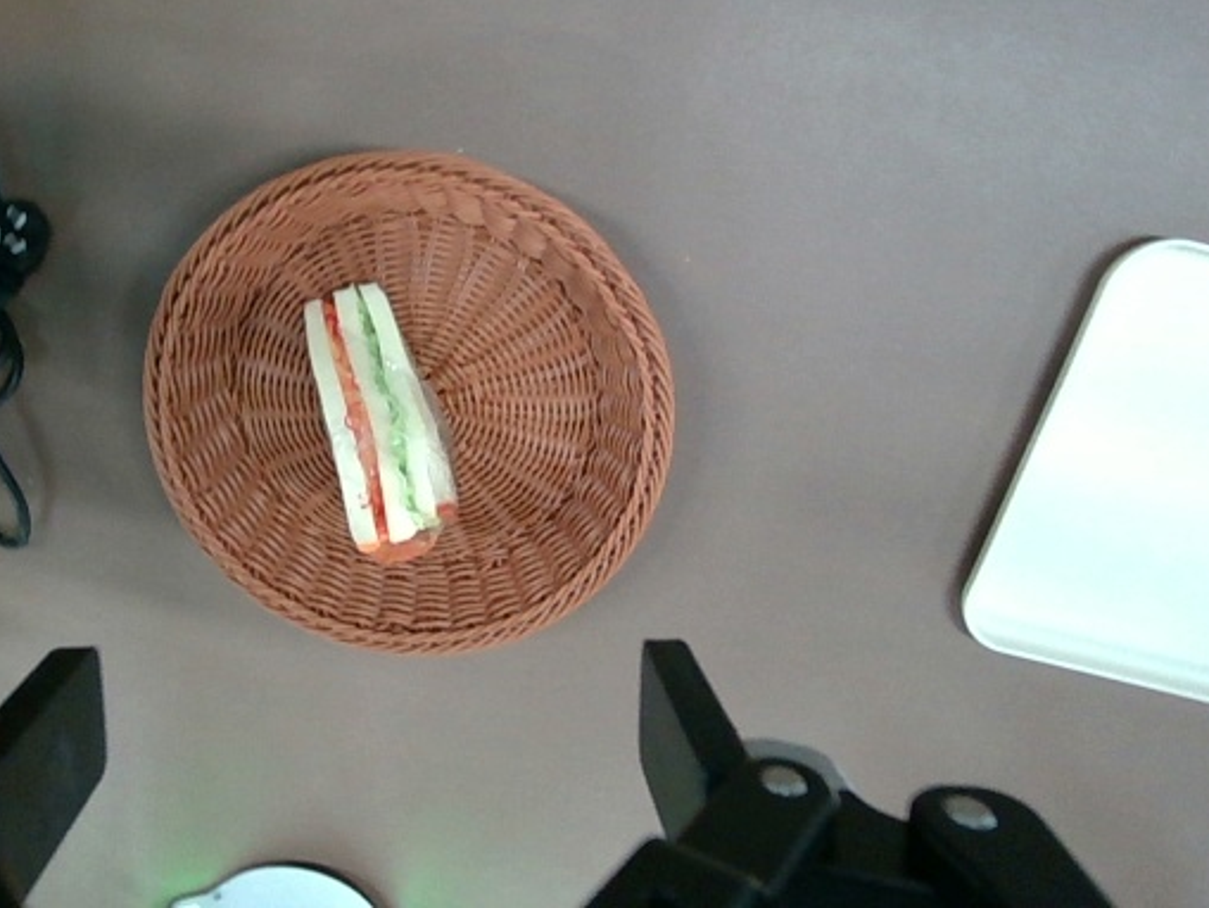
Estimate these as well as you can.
Would the sandwich make it through a 10 centimetres-wide passage?
Yep.
How wide does the basket measure? Measure in centimetres. Just the number.
29.3
In the real world, how long is the sandwich? Measure in centimetres. Just the number.
14.9
